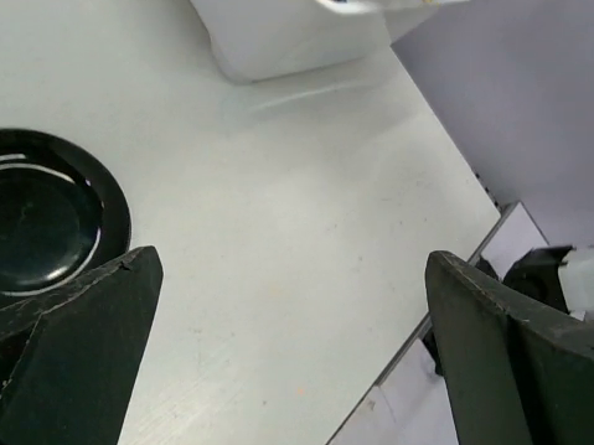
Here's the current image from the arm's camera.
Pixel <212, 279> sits 44.4 centimetres from the camera.
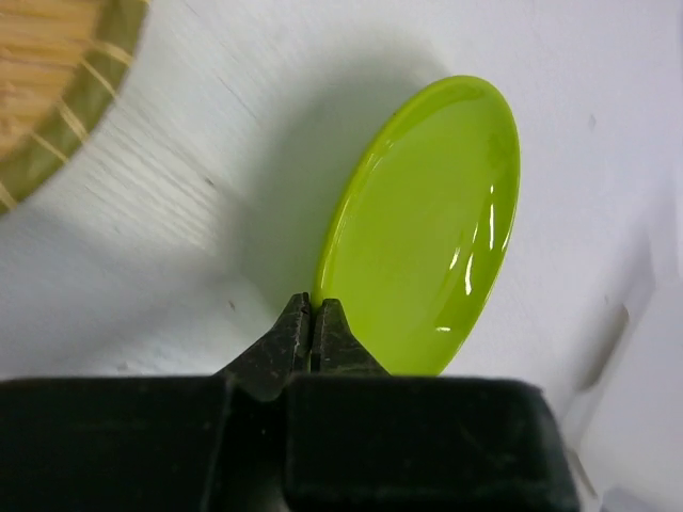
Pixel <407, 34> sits 18.4 centimetres from the camera.
